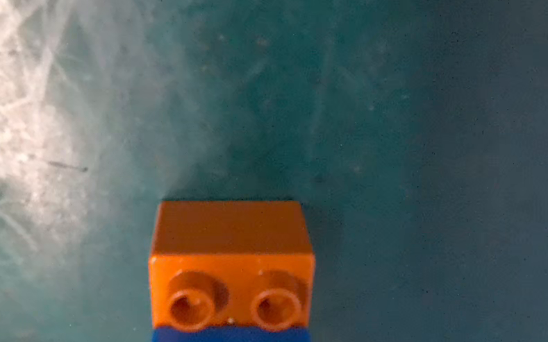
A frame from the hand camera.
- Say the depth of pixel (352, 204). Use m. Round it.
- ~0.11 m.
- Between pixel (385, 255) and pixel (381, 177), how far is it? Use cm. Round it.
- ~2 cm.
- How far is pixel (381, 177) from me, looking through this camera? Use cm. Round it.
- ~11 cm.
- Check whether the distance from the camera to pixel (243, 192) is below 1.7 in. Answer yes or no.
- No.
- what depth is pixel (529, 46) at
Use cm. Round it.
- ~10 cm.
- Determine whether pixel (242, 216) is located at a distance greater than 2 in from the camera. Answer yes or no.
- Yes.
